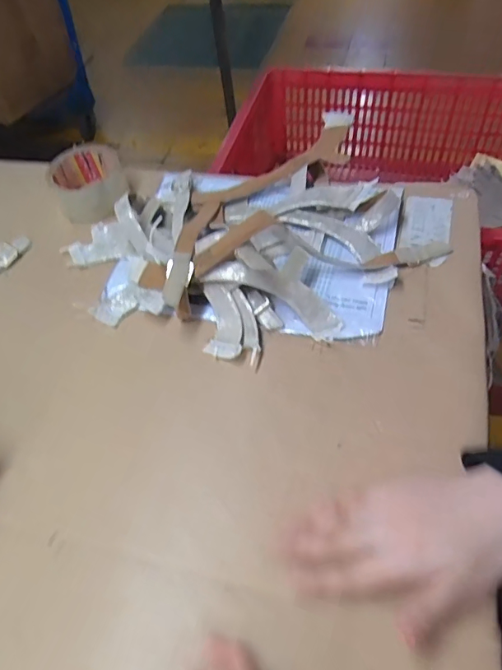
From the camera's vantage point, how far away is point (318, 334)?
0.453 metres

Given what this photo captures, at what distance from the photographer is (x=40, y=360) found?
50.0 centimetres

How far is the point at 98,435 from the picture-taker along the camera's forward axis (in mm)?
431

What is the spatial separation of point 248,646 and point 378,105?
35.95 inches

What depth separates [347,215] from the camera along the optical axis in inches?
20.66

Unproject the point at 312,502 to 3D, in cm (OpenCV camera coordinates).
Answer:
(4.7, 12.7, 36.0)

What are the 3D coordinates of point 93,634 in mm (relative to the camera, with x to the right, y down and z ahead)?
(-109, 207, 328)

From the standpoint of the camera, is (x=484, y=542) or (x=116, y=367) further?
(x=116, y=367)

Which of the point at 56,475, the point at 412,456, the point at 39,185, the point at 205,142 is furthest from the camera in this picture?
the point at 205,142

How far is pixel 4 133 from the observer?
71.92 inches

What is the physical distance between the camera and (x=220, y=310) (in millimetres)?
471

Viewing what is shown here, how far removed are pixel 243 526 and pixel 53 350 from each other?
281mm

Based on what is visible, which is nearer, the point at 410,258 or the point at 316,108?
the point at 410,258

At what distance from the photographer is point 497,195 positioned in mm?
829

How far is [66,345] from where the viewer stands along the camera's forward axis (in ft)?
1.651

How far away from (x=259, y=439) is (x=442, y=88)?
2.553 feet

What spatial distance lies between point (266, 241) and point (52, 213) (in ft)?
0.898

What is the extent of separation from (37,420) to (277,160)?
0.770 meters

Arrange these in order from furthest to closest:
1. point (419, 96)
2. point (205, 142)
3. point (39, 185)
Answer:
point (205, 142), point (419, 96), point (39, 185)

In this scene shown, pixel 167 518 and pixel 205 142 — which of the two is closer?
pixel 167 518

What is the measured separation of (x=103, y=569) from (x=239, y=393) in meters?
0.175

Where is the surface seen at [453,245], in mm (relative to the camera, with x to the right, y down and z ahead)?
(211, -93, 495)

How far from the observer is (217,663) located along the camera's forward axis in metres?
0.303
